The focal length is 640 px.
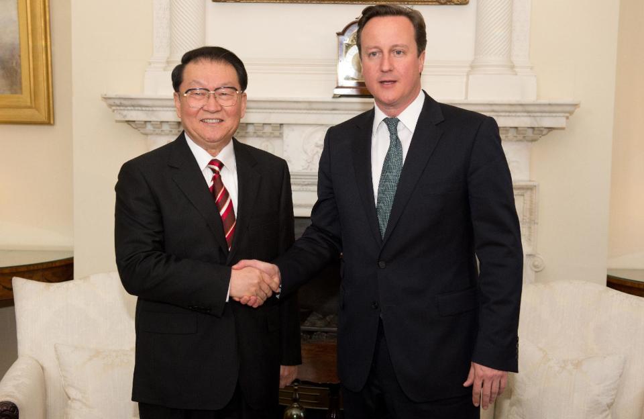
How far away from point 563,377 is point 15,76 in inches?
143

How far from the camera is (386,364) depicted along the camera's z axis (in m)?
1.83

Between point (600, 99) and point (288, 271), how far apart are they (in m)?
2.28

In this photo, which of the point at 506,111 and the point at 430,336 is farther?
the point at 506,111

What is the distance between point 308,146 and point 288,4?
2.64ft

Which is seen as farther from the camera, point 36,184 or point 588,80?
point 36,184

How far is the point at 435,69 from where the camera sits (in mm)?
3547

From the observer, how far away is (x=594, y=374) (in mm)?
2350

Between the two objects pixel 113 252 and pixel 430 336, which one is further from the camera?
pixel 113 252

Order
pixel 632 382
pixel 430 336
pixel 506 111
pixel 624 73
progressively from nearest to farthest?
pixel 430 336, pixel 632 382, pixel 506 111, pixel 624 73

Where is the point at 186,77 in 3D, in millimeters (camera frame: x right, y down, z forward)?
(-426, -413, 2002)

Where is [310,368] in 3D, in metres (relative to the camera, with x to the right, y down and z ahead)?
(-0.06, 0.82, 3.28)

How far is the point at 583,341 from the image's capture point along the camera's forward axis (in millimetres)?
2678

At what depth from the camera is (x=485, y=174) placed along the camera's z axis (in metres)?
1.74

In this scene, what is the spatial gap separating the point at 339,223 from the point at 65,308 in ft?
4.57

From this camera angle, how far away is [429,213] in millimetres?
1776

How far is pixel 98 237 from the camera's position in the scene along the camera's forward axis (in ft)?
12.1

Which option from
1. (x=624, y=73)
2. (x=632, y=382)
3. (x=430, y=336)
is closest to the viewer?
(x=430, y=336)

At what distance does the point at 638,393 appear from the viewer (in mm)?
2479

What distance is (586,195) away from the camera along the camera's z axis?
3.50m

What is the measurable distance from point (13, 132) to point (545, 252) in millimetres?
3411

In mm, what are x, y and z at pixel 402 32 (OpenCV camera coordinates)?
(234, -512, 1848)

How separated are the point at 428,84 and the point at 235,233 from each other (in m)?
1.97
